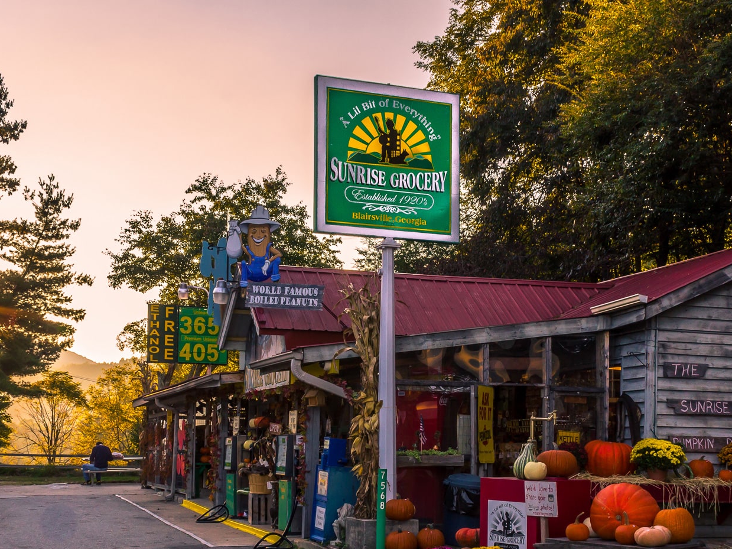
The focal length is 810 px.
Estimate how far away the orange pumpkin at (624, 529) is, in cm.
839.8
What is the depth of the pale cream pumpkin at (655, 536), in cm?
812.5
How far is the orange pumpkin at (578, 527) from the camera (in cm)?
855.5
